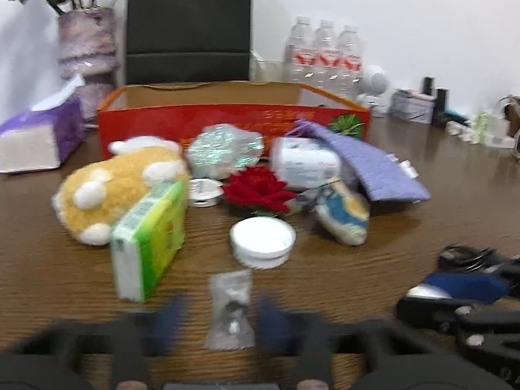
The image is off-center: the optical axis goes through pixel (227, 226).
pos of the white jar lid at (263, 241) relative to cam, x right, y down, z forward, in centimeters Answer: 2.6, 1.3, 20.0
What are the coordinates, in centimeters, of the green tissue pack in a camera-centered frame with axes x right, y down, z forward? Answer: -3.8, 0.7, 15.4
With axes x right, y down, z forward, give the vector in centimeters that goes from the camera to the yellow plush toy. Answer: -8.6, -1.8, 19.9
